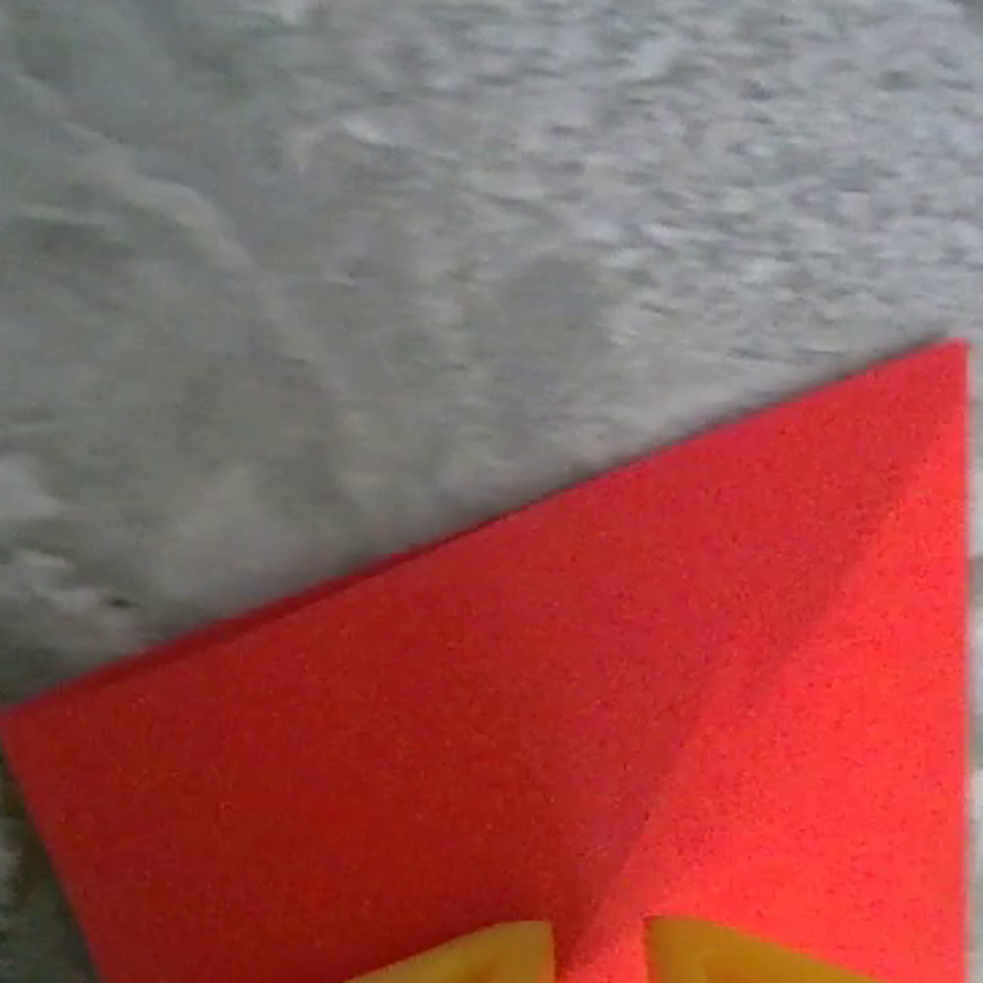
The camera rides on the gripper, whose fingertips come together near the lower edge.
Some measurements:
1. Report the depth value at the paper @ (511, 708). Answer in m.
about 0.088 meters
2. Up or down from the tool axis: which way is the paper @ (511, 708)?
up
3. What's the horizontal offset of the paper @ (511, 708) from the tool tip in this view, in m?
left 0.007 meters
